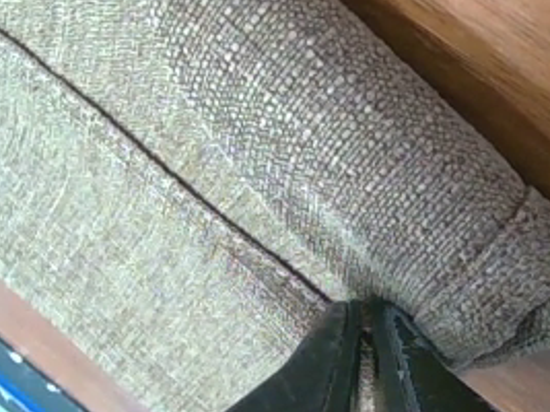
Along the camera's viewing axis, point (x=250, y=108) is 115 mm out.
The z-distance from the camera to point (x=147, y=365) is 214 mm.
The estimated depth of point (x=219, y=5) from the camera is 110 mm.
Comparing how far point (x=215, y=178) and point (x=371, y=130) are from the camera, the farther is point (x=215, y=178).
